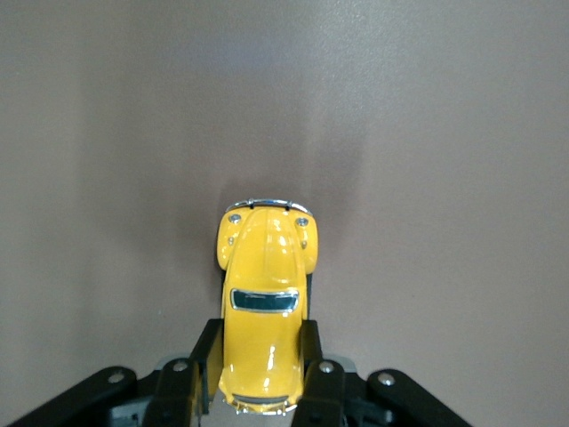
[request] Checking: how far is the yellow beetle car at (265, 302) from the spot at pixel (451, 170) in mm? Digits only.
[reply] 114
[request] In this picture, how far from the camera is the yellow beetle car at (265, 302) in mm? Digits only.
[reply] 149
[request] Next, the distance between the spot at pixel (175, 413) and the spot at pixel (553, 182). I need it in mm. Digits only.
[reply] 202
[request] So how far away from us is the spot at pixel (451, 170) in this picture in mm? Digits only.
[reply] 174
